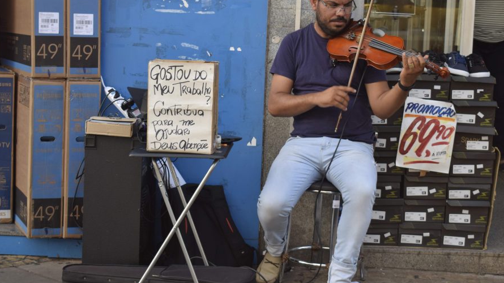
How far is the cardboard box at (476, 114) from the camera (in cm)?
476.6
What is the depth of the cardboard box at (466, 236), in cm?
488.3
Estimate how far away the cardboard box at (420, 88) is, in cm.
473.4
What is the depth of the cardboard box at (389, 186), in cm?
485.2
